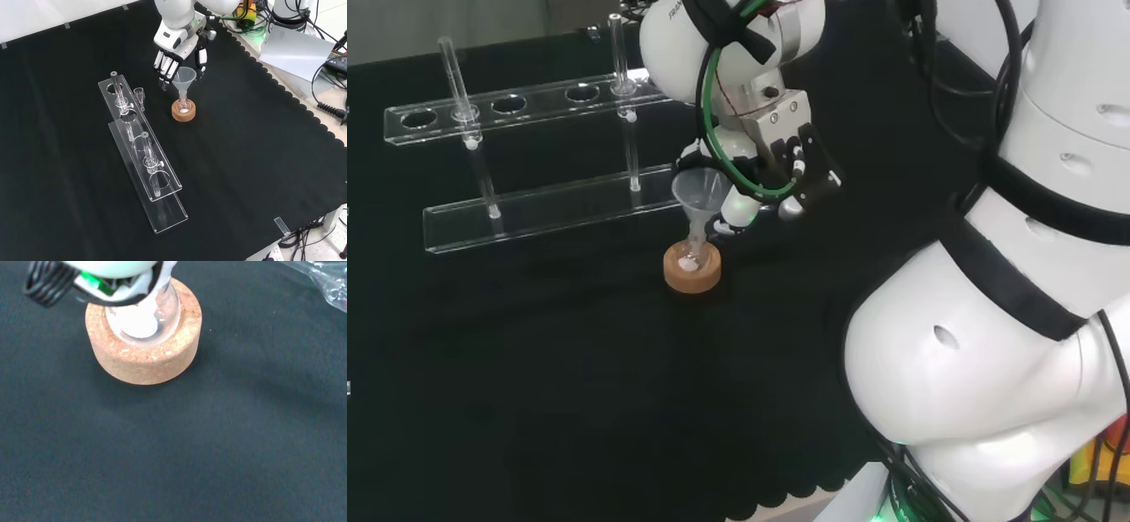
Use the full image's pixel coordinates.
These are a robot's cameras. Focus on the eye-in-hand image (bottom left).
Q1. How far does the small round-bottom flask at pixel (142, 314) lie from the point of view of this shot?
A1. 20.9 centimetres

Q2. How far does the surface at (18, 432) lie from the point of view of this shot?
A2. 21.1 centimetres

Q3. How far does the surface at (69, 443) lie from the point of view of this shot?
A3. 20.9 centimetres

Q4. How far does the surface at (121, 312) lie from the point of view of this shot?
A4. 21.2 centimetres

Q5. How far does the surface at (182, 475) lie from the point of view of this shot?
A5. 20.3 centimetres

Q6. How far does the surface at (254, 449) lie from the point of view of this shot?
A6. 21.3 centimetres

